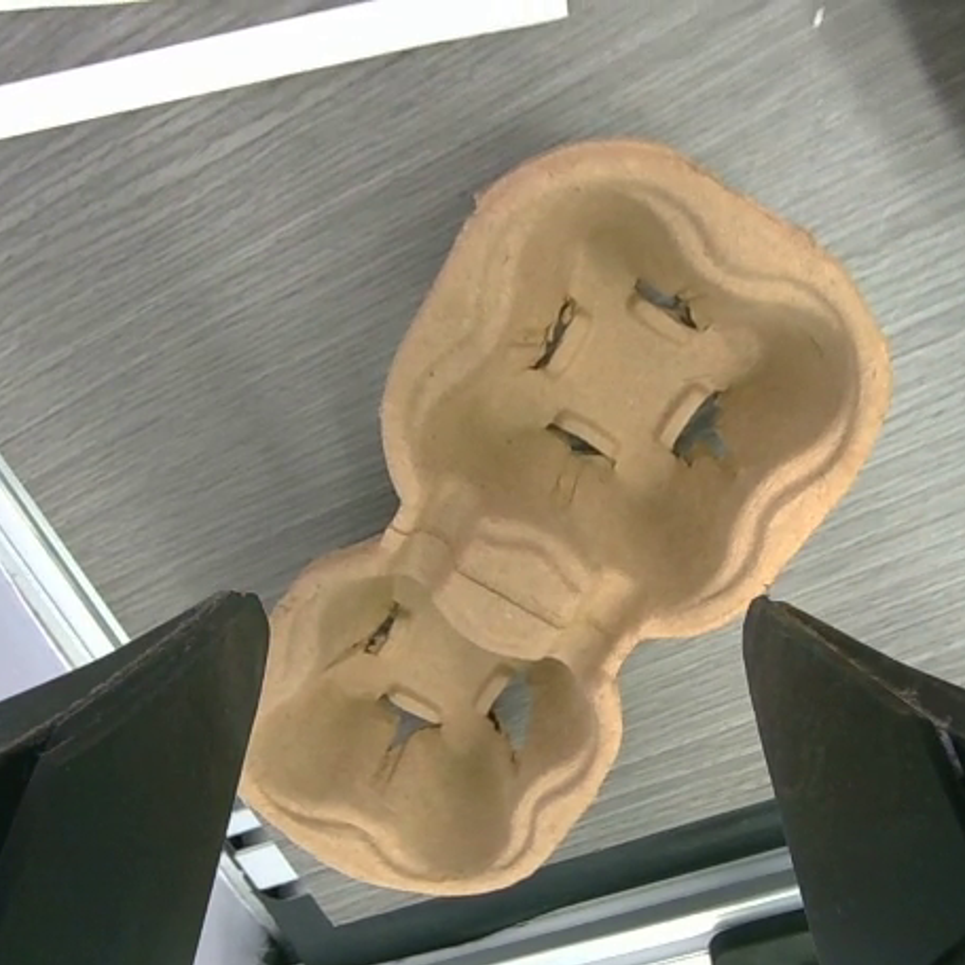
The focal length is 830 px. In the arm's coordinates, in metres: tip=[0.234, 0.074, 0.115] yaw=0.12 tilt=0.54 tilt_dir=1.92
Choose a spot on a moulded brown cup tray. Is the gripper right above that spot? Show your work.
Moulded brown cup tray: at (635, 396)
Going straight down, the gripper lands at: (542, 493)
Gap right in the image ≈ 0.023 m
Gap up in the image ≈ 0.020 m
Image right, in the arm's axes = (cos(yaw), sin(yaw)) = (cos(0.12), sin(0.12)) = (0.993, 0.120)
Image up, in the arm's axes = (-sin(yaw), cos(yaw)) = (-0.120, 0.993)
Move = gap right × image right + gap up × image up = 0.023 × (0.993, 0.120) + 0.020 × (-0.120, 0.993) = (0.020, 0.023) m
Target = tip + move = (0.234, 0.074) + (0.020, 0.023) = (0.254, 0.097) m
Length of the move = √(0.020² + 0.023²) = 0.030 m
Lined up (within 0.02 m)? 0.030 ≥ 0.02, so no
